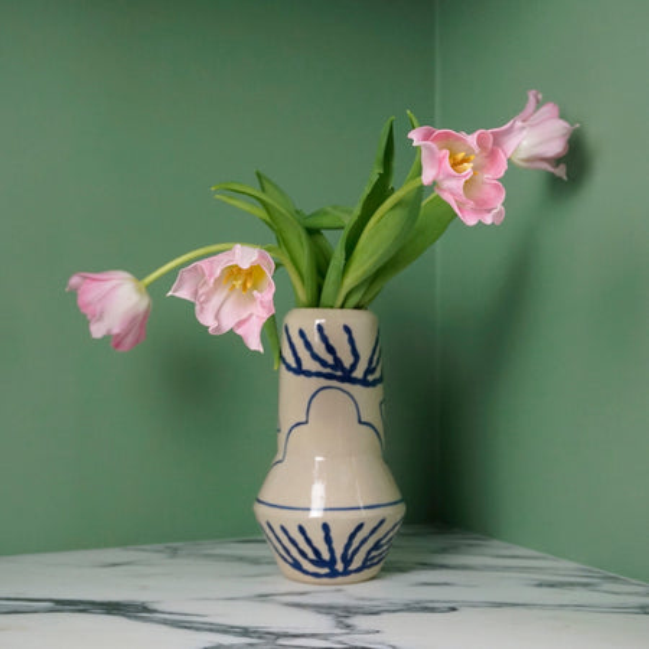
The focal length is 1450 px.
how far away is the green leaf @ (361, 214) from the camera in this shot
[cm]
114.2 cm

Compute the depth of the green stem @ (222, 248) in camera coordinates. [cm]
114.6 cm

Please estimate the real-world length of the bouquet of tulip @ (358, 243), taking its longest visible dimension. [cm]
40.4 cm

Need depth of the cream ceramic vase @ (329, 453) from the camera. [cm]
113.3 cm

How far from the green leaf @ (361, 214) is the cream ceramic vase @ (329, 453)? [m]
0.189 m

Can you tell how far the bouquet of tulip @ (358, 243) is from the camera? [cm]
114.1 cm

